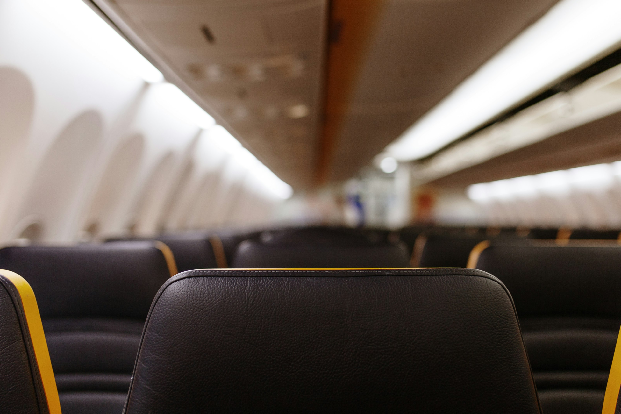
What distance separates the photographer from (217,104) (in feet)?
20.6

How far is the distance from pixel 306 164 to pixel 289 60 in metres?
9.27

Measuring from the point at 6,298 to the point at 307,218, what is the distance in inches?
1027

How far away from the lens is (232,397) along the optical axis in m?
0.87

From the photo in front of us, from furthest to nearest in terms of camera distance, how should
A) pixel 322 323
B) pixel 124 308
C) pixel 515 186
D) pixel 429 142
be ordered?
1. pixel 515 186
2. pixel 429 142
3. pixel 124 308
4. pixel 322 323

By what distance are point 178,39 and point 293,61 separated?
3.81 ft

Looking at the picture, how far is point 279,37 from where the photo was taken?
379 cm

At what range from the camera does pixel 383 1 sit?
3.83 m

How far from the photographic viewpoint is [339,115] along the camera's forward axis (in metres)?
8.22

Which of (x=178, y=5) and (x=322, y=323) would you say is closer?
(x=322, y=323)

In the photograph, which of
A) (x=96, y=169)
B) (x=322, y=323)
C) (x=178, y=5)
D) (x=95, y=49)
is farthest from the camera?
(x=96, y=169)

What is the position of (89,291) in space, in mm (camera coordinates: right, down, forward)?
(-901, 343, 1819)

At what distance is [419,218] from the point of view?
75.0 ft

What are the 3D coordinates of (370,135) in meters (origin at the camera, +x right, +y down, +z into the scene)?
(1.41, -1.66, 9.98)

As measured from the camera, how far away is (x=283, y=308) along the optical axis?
2.94 feet

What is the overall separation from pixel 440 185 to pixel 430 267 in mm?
20148

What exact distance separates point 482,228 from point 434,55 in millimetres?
7324

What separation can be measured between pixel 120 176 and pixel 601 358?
578cm

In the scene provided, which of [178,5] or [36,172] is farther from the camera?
[36,172]

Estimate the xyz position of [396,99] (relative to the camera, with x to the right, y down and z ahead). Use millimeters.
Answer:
(1399, -1749, 6980)

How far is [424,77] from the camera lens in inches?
229

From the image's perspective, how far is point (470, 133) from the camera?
9854 millimetres

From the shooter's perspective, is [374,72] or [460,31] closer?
[460,31]
